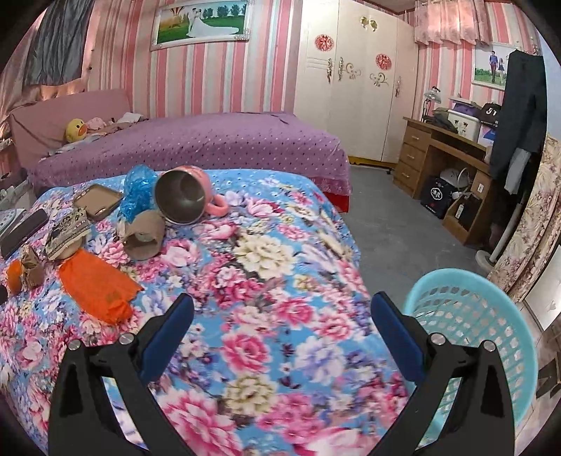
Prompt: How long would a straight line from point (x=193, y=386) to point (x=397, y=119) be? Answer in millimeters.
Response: 2931 mm.

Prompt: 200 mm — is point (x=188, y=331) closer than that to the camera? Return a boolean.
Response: True

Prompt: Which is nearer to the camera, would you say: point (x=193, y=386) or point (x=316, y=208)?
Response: Point (x=193, y=386).

